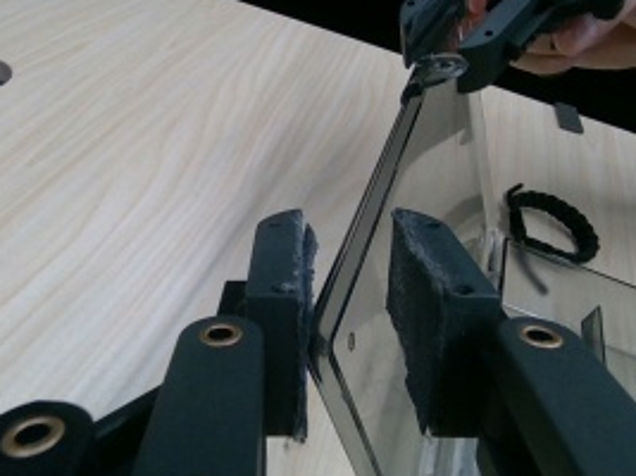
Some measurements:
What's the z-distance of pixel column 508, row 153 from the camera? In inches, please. 16.4 inches.
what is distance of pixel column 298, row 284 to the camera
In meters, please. 0.083 meters.
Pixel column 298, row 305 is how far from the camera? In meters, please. 0.079 meters.
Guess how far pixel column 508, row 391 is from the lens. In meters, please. 0.068 meters.
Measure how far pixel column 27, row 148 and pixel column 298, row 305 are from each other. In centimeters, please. 29.6 centimeters.
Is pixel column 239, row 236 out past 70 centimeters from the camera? No.
